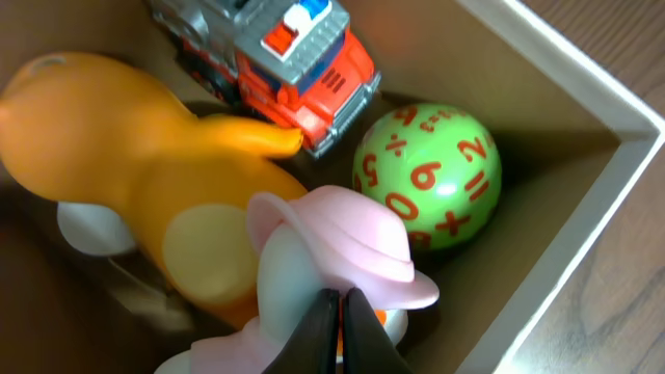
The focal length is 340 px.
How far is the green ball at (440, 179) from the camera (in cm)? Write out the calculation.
Real size ≈ 6.2 cm
Opposite edges: (381, 118), (484, 224)
Size in the image = √((484 - 381)² + (224 - 118)²) = 148 px
Depth = focal length · real size / size in the image = 340 · 6.2 / 148 = 14.2 cm
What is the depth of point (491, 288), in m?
0.111
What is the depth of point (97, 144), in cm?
12.3
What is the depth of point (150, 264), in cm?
17.7
